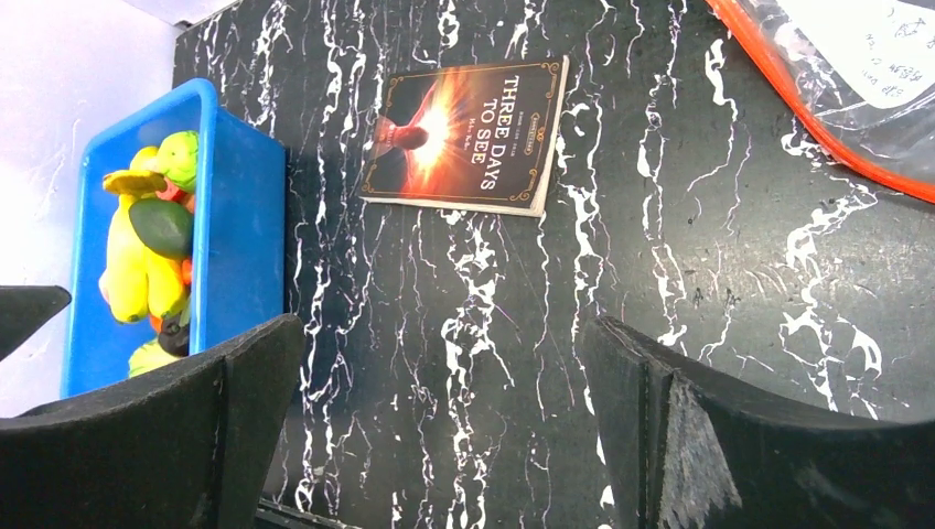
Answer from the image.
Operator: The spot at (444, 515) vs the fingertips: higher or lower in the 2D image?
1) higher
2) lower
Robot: 2
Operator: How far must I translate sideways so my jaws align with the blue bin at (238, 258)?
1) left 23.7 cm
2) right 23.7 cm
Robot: 1
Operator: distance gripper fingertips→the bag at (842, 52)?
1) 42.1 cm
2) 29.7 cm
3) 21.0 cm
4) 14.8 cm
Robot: 2
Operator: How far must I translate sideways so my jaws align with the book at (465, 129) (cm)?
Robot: right 1.2 cm
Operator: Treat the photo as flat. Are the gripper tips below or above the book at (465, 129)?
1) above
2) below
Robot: 2
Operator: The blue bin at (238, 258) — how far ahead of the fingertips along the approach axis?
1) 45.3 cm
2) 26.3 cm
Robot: 2
